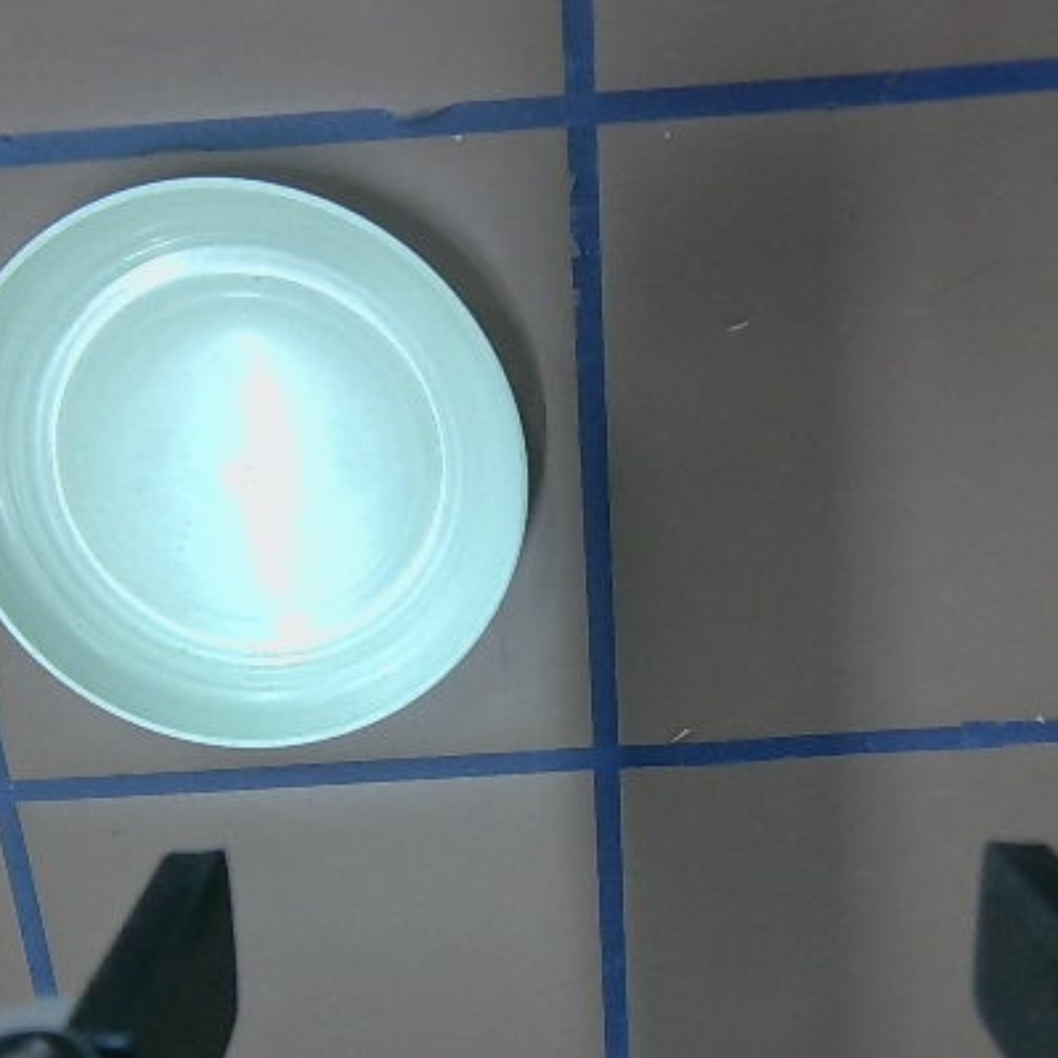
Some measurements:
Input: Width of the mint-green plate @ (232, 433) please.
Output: 19.6 cm
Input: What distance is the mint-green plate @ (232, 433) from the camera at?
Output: 43.1 cm
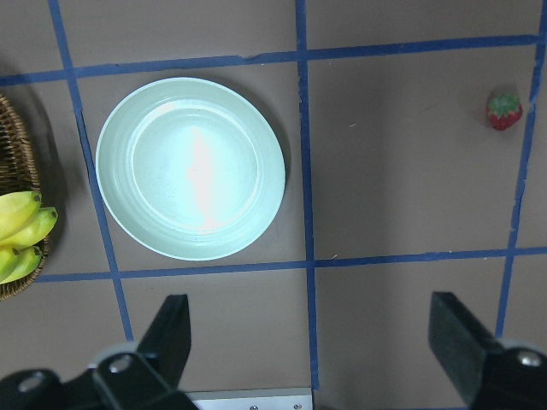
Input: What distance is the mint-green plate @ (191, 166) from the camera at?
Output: 43.3 cm
